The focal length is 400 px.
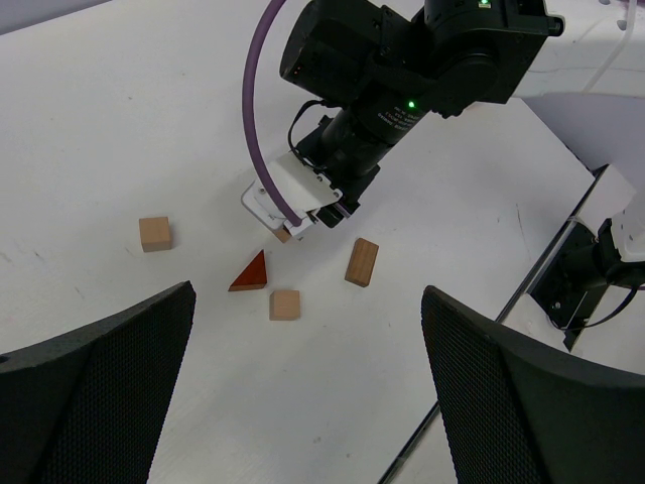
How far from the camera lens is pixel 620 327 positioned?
0.651 meters

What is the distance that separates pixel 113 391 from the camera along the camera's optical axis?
9.4 cm

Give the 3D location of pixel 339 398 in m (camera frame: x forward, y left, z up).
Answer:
(0.462, -0.021, -0.181)

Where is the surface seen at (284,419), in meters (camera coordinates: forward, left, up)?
(0.436, 0.040, -0.194)

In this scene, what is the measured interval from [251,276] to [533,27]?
13.43 inches

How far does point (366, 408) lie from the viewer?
46.9cm

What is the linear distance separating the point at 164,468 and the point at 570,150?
2.897 ft

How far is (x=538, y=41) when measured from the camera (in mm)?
231

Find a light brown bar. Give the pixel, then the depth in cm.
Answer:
[361,261], 51.6 cm

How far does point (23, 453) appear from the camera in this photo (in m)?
0.068

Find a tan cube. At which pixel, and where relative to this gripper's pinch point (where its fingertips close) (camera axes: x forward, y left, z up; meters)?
[284, 305], offset (0.299, 0.035, -0.051)

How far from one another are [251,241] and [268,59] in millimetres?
294

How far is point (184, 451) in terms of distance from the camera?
1.299 ft

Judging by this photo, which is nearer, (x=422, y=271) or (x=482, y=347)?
(x=482, y=347)

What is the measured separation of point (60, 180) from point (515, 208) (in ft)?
2.159

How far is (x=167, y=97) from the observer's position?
0.520 m

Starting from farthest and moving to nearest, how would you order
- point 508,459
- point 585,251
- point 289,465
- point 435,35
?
point 585,251 → point 289,465 → point 435,35 → point 508,459

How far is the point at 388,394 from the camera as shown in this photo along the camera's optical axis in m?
0.483
